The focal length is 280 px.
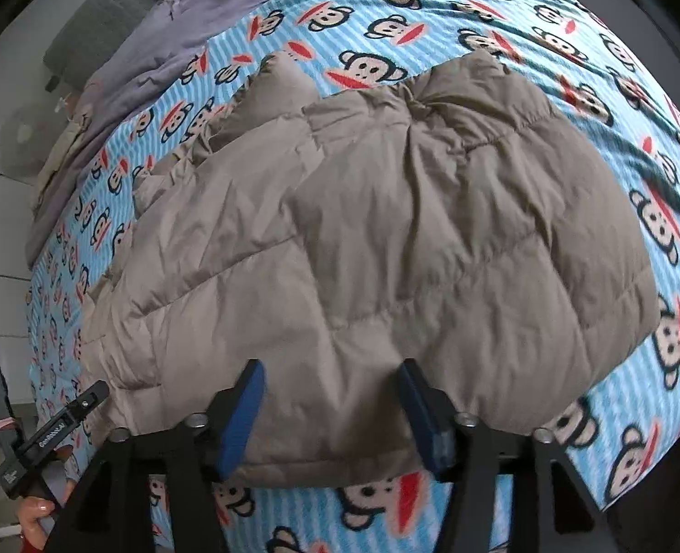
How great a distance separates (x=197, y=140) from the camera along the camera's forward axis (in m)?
0.231

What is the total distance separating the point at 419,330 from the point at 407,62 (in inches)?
11.07

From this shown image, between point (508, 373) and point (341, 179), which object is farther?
point (341, 179)

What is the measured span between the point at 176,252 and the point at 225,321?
6.5 cm

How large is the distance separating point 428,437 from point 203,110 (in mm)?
432

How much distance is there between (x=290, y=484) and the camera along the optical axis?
0.143 metres

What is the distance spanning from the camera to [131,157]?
374mm

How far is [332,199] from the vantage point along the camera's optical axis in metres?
0.151

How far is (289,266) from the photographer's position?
0.493 ft

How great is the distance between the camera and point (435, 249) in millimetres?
128

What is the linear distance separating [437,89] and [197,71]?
0.435m

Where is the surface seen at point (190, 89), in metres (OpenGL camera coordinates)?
(-0.252, 0.329, -0.353)

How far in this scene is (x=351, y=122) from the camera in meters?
0.178

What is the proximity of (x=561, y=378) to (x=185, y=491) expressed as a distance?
5.67 inches

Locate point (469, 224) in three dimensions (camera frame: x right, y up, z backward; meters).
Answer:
(0.063, 0.026, -0.125)

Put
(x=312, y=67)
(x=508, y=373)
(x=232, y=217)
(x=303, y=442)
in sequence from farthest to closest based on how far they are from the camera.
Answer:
(x=312, y=67)
(x=232, y=217)
(x=303, y=442)
(x=508, y=373)

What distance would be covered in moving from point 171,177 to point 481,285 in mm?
272

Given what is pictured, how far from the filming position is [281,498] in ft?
0.581

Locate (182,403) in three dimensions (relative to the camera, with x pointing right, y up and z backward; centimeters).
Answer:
(-10.4, -8.3, -15.0)

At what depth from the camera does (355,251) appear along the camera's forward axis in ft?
0.462

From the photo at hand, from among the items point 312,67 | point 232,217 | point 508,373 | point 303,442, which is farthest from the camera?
point 312,67

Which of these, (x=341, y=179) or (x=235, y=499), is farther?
(x=235, y=499)

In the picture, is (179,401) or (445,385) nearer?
(445,385)
